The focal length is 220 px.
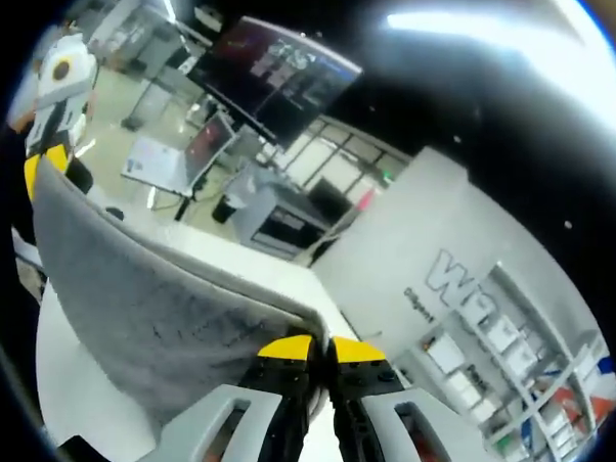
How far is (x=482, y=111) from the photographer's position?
1398 millimetres

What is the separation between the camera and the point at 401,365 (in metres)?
1.952

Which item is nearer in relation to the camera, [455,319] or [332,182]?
[455,319]

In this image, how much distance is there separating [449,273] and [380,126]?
2701mm

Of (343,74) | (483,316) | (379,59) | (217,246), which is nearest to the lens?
(343,74)

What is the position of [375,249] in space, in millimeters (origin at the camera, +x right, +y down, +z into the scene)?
(872, 245, 2730)

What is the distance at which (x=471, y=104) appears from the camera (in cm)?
146.4

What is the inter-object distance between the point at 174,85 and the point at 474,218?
17.957 ft

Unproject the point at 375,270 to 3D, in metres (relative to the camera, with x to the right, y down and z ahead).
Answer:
(0.856, 0.503, 2.656)

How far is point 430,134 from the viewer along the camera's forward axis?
2510 millimetres

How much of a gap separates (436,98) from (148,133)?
4.203m

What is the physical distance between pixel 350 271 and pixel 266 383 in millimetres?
2881

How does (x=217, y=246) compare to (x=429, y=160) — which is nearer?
(x=217, y=246)

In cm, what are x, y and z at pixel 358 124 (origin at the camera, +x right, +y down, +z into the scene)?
(97.5, -211.5, 383.2)

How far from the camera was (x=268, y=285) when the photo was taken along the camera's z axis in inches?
32.32

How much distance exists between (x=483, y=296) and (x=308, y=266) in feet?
7.667

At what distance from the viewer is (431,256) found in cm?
229.6

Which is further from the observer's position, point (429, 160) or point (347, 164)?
point (347, 164)

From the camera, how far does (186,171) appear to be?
26.44 inches

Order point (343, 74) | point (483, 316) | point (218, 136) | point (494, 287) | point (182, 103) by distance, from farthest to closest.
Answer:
point (182, 103) → point (494, 287) → point (483, 316) → point (218, 136) → point (343, 74)

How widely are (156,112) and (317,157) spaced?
11.131 ft

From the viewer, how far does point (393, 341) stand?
2.244 metres

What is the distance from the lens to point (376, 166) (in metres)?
3.707
